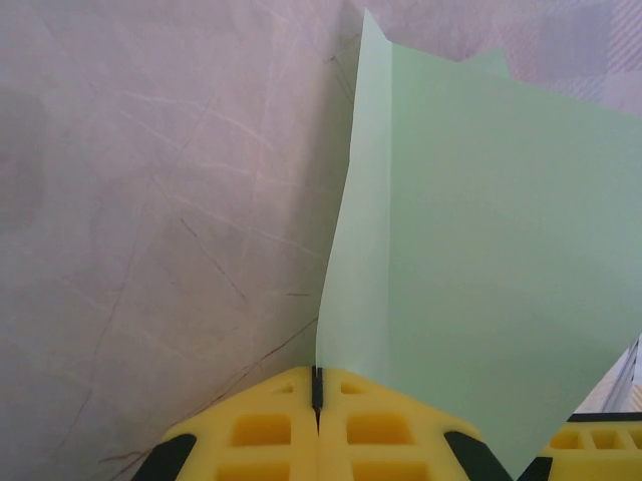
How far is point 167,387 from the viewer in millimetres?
75

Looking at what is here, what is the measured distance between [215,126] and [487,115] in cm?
7.6

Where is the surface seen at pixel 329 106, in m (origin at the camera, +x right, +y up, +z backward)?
(0.003, 0.032, -0.093)

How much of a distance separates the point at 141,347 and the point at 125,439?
0.017 m

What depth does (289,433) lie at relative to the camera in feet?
0.232

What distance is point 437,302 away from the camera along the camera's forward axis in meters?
0.107

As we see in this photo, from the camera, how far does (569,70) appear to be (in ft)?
0.668

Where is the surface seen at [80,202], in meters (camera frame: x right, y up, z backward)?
(-0.036, 0.006, -0.061)

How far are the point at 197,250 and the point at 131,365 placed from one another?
0.023 metres

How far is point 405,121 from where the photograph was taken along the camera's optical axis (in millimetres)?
104

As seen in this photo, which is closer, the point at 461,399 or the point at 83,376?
the point at 83,376

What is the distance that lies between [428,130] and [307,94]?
0.036 metres

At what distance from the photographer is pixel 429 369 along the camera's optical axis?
10.9 cm

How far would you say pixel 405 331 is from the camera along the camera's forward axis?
0.108m

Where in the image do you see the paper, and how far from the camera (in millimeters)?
(471, 252), 108 millimeters

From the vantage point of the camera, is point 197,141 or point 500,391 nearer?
point 197,141

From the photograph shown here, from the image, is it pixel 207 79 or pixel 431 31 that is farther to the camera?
pixel 431 31

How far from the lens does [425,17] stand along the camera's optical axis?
0.373ft
